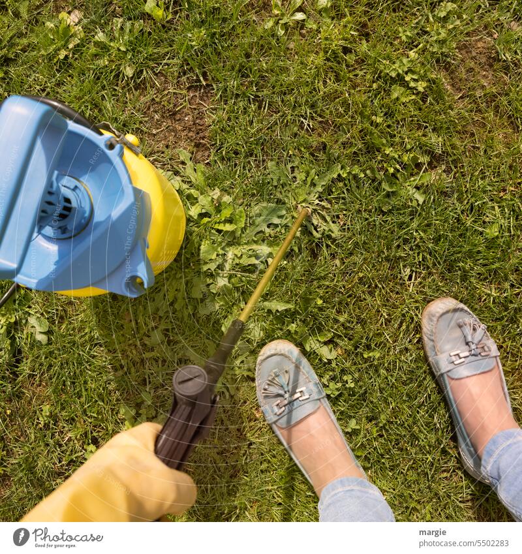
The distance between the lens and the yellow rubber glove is sixty-five centimetres.
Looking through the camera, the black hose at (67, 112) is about sixty-seven centimetres away.
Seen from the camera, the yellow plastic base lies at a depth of sixty-six centimetres.
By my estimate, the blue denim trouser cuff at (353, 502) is seventy-six centimetres from the camera.
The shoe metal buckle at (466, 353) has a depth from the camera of eighty centimetres.
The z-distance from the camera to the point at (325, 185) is seventy-nine centimetres.
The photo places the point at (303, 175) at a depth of seventy-nine centimetres.
